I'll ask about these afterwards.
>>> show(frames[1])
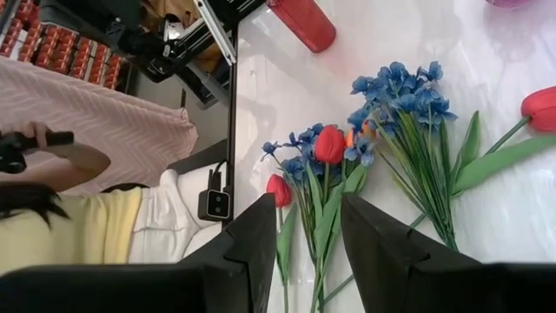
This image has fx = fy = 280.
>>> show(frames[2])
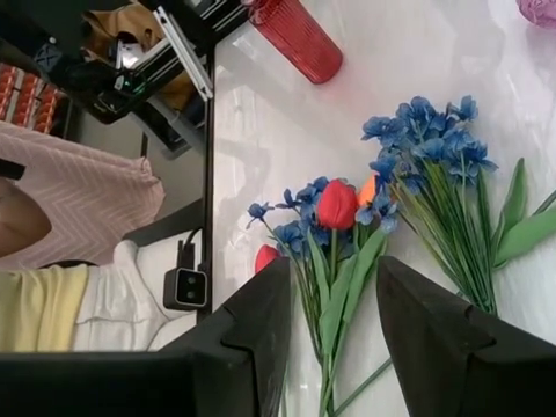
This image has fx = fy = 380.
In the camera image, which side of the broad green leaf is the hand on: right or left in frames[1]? Left
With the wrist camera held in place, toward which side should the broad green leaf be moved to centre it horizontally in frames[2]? Left
